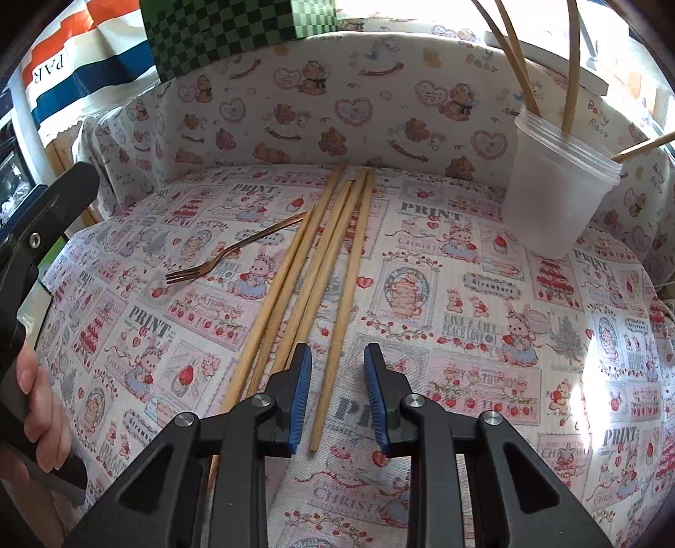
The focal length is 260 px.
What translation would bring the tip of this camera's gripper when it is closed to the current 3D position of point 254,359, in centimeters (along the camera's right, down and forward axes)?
(-4.8, 0.6, 0.6)

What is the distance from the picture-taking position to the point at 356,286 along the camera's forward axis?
16.1 cm

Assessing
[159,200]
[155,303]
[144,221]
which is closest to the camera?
[155,303]

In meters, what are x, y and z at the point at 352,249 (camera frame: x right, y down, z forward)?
(0.010, -0.024, 0.175)

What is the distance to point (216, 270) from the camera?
0.586 ft

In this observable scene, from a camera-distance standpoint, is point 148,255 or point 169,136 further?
point 169,136

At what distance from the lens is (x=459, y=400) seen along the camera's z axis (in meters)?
0.112

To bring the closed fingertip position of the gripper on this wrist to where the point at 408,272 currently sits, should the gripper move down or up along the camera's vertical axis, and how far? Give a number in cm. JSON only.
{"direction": "up", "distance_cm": 4.4}

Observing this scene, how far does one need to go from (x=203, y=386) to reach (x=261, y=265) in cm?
9.2

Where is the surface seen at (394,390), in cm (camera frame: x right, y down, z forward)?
(2.0, 3.7, 8.5)

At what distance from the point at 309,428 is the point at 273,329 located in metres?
0.060

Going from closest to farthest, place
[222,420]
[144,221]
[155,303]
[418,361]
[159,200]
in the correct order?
[222,420] → [418,361] → [155,303] → [144,221] → [159,200]

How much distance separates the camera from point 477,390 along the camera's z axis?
0.372 feet

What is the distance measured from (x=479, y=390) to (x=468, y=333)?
3.4 centimetres

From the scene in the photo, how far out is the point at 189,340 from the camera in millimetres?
144

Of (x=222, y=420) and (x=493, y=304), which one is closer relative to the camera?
(x=222, y=420)

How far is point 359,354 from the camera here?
134 millimetres

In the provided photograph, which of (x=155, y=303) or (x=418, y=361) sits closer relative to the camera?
(x=418, y=361)

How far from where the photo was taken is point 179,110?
8.74 inches

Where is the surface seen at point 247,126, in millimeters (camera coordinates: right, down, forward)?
(-100, -176, 236)

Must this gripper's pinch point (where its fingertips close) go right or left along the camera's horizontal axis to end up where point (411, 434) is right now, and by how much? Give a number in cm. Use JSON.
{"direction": "right", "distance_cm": 2.1}

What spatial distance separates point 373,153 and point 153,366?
10.43 inches

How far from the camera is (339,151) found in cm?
24.4

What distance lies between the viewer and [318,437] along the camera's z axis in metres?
0.107

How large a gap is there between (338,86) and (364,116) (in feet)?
0.128

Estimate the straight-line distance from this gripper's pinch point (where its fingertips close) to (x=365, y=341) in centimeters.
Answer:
1.7

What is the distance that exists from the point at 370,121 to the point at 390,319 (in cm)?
18.5
